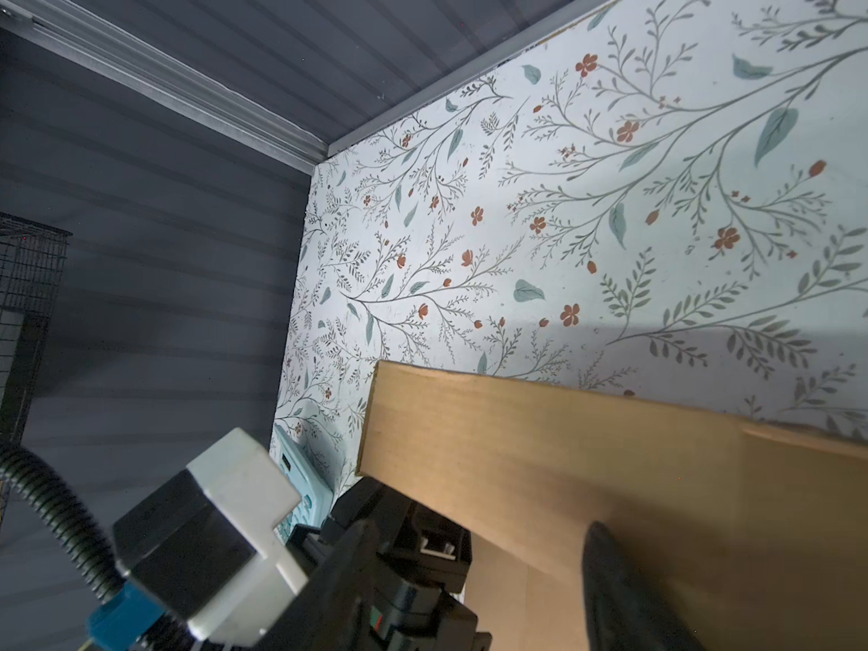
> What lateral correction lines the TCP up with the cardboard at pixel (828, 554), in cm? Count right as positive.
+6.5
